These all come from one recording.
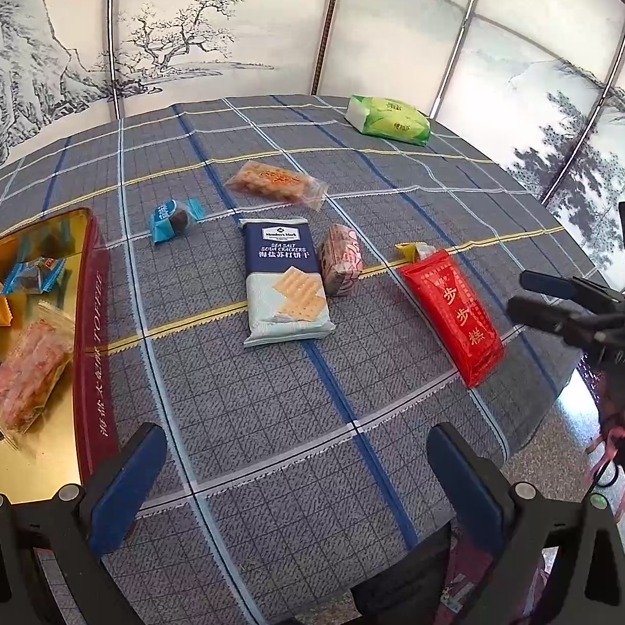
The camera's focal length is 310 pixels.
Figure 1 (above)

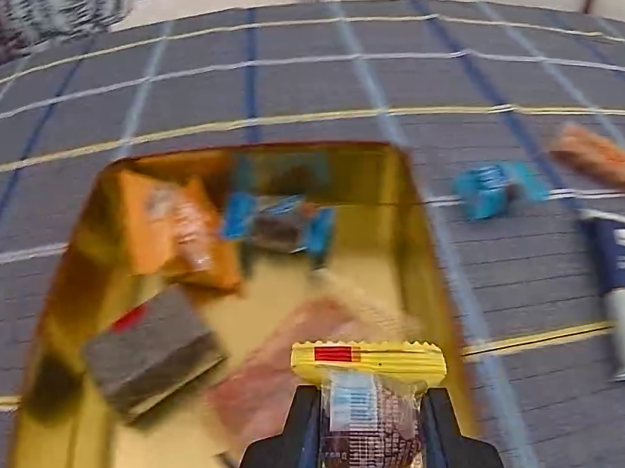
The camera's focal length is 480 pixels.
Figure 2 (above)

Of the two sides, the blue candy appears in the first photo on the left.
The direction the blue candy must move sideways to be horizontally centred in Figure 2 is left.
